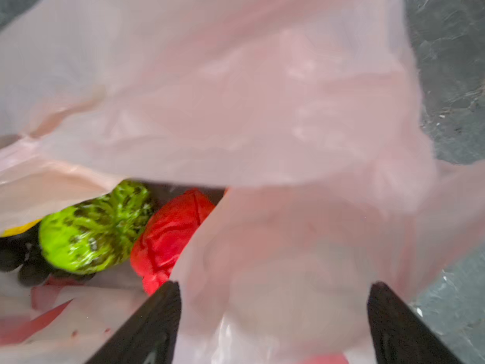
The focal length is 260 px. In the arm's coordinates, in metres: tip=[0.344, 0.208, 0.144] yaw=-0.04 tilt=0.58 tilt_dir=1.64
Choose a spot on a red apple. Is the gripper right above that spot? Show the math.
Red apple: pixel (170, 237)
Going straight down, the gripper lands at: (284, 224)
Error right in the image ≈ -0.072 m
Error up in the image ≈ 0.002 m
Image right, in the arm's axes = (cos(yaw), sin(yaw)) = (cos(-0.04), sin(-0.04)) = (0.999, -0.040)
Image up, in the arm's axes = (-sin(yaw), cos(yaw)) = (0.040, 0.999)
Move = error right × image right + error up × image up = -0.072 × (0.999, -0.040) + 0.002 × (0.040, 0.999) = (-0.072, 0.005) m
Target = tip + move = (0.344, 0.208) + (-0.072, 0.005) = (0.272, 0.213) m
Distance to move = √((-0.072)² + 0.005²) = 0.072 m
Lined up (within 0.02 m)? 0.072 ≥ 0.02, so no
